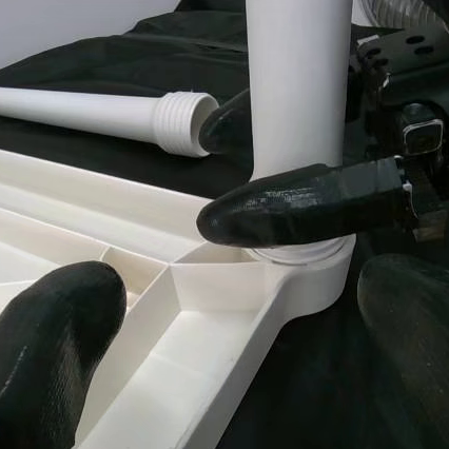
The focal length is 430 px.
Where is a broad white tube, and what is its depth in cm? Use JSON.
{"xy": [298, 37], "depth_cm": 12.6}
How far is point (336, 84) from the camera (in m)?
0.14
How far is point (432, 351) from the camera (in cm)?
7.3
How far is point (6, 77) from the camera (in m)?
0.53
